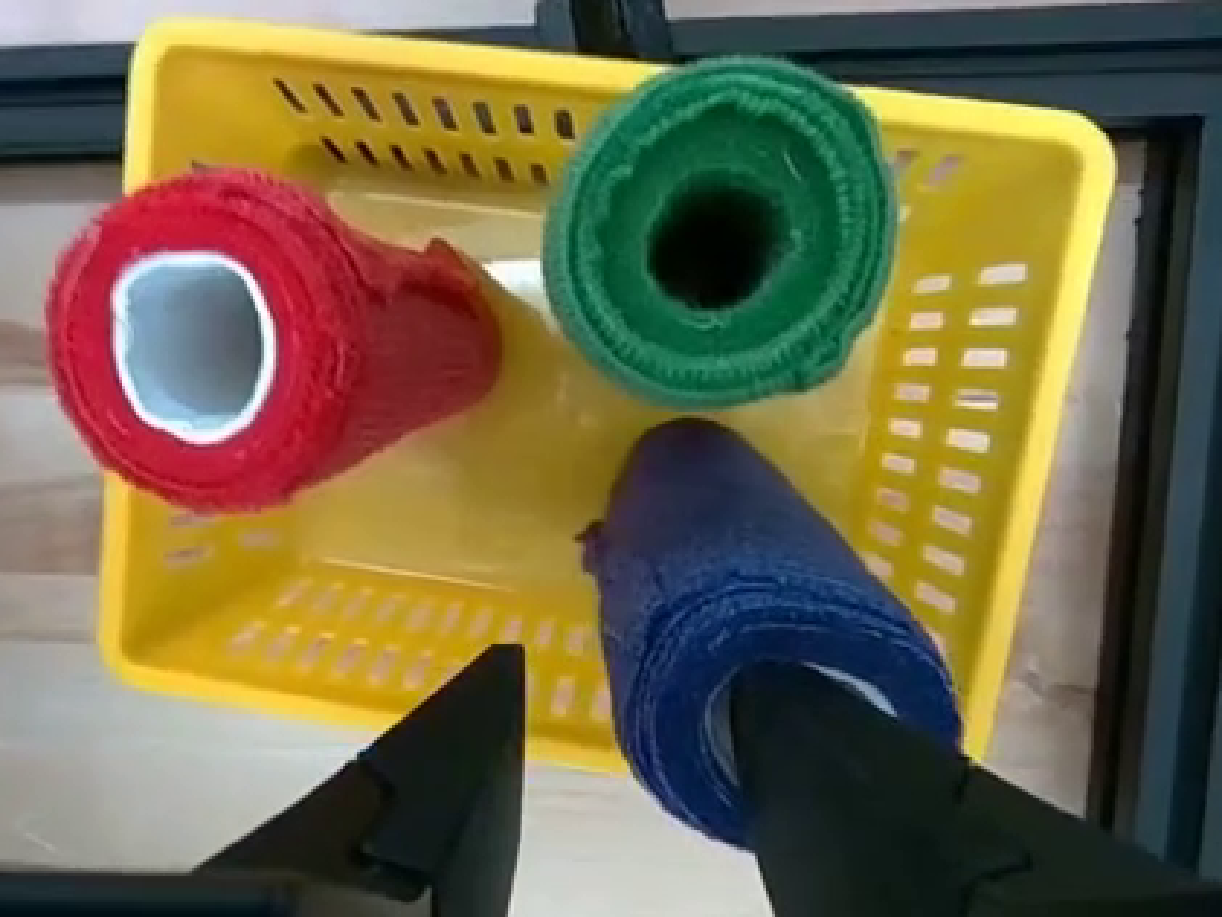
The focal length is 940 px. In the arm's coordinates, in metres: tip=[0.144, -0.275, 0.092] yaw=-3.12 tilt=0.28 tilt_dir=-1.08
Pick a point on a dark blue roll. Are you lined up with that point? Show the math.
Dark blue roll: pixel (756, 622)
Going straight down, the gripper lands at: (631, 680)
Gap right in the picture ≈ 0.012 m
Gap up in the picture ≈ 0.010 m
Picture right, in the arm's axes = (cos(yaw), sin(yaw)) = (cos(-3.12), sin(-3.12)) = (-1.000, -0.022)
Picture up, in the arm's axes = (-sin(yaw), cos(yaw)) = (0.022, -1.000)
Move = gap right * picture right + gap up * picture up = 0.012 * (-1.000, -0.022) + 0.010 * (0.022, -1.000) = (-0.012, -0.010) m
Target = tip + move = (0.144, -0.275) + (-0.012, -0.010) = (0.132, -0.285) m
Distance to move = sqrt((-0.012)^2 + (-0.010)^2) = 0.016 m
Lined up (within 0.02 m)? 0.016 < 0.02, so yes
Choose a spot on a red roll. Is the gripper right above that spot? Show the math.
Red roll: pixel (265, 326)
Going straight down, the gripper lands at: (631, 680)
Gap right in the picture ≈ -0.042 m
Gap up in the picture ≈ 0.041 m
Picture right, in the arm's axes = (cos(yaw), sin(yaw)) = (cos(-3.12), sin(-3.12)) = (-1.000, -0.022)
Picture up, in the arm's axes = (-sin(yaw), cos(yaw)) = (0.022, -1.000)
Move = gap right * picture right + gap up * picture up = -0.042 * (-1.000, -0.022) + 0.041 * (0.022, -1.000) = (0.043, -0.040) m
Target = tip + move = (0.144, -0.275) + (0.043, -0.040) = (0.187, -0.315) m
Distance to move = sqrt(0.043^2 + (-0.040)^2) = 0.059 m
Lined up (within 0.02 m)? 0.059 >= 0.02, so no
